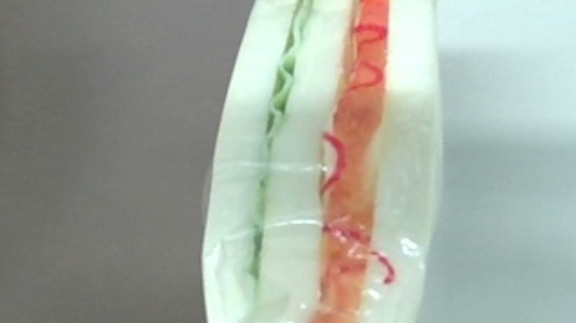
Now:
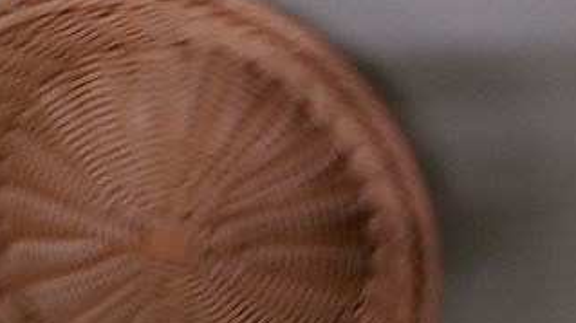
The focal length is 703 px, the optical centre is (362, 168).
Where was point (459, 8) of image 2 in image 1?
out of view
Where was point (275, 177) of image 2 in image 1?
out of view
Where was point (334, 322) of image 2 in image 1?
out of view
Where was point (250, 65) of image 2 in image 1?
out of view
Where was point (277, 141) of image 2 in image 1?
out of view
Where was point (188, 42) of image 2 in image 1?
out of view
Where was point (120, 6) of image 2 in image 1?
out of view
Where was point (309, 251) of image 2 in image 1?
out of view
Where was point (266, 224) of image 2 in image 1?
out of view
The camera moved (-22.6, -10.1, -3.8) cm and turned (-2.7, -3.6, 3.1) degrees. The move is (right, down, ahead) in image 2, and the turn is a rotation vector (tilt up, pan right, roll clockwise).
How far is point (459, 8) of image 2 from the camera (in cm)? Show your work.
Same point in image 1: out of view, so can't triangulate
Depth ≈ 35.7 cm
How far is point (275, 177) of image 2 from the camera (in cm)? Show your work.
Same point in image 1: out of view, so can't triangulate
Depth ≈ 37.8 cm
